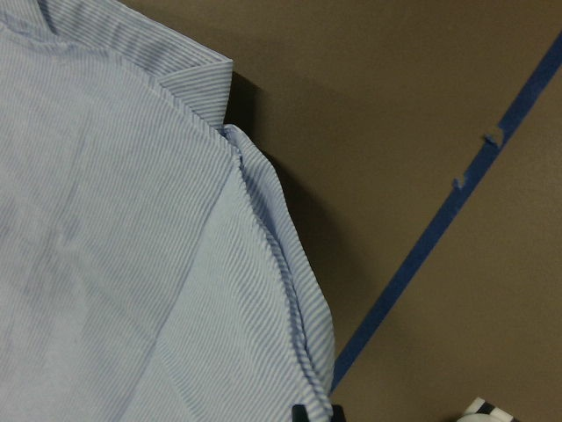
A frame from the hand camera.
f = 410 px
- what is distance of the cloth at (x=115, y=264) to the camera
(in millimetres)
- Approximately 268 millimetres.
